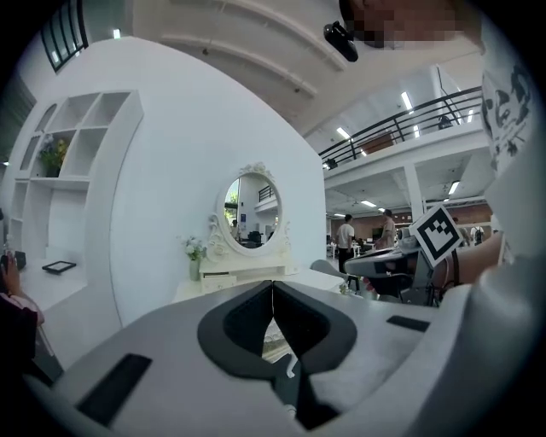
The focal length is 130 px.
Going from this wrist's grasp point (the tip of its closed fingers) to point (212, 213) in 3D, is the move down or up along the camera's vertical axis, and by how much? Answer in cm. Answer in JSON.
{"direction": "up", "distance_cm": 8.7}

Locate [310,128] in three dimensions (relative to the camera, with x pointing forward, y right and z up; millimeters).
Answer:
(4054, 1400, 3317)

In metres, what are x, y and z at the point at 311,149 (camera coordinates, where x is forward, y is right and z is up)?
(1.467, 0.490, 0.868)

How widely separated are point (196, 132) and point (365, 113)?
5081 mm

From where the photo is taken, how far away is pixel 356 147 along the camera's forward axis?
286.9 centimetres

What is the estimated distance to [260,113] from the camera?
1094mm

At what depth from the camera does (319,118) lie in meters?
3.689

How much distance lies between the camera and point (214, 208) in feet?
2.762

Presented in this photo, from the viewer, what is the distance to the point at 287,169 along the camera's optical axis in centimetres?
118.8

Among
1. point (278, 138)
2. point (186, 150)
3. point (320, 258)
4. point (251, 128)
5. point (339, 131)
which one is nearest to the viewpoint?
point (186, 150)

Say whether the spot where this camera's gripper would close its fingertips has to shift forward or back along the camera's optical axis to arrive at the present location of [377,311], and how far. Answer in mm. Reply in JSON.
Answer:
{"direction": "back", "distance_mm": 60}

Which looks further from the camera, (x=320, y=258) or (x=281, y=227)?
(x=320, y=258)

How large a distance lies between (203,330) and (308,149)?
5.611ft

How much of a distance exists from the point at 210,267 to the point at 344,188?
4191mm

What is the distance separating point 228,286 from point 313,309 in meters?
0.654

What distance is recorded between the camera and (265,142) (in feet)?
3.559

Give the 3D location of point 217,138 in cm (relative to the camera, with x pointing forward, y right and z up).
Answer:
(85.9, -42.8, 62.1)

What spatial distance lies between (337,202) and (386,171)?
297.4cm

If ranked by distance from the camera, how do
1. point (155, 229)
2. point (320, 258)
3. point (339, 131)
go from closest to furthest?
1. point (155, 229)
2. point (320, 258)
3. point (339, 131)

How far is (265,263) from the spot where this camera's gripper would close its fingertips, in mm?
833

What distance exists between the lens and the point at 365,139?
2.739m

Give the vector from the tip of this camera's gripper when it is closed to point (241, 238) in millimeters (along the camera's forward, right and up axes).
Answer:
(786, -226, -85)

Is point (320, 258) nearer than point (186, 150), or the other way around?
point (186, 150)

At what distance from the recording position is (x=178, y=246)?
2.317 feet

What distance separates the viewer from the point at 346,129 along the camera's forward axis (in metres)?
3.805

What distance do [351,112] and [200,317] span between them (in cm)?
537.9

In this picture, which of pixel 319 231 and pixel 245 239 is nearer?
pixel 245 239
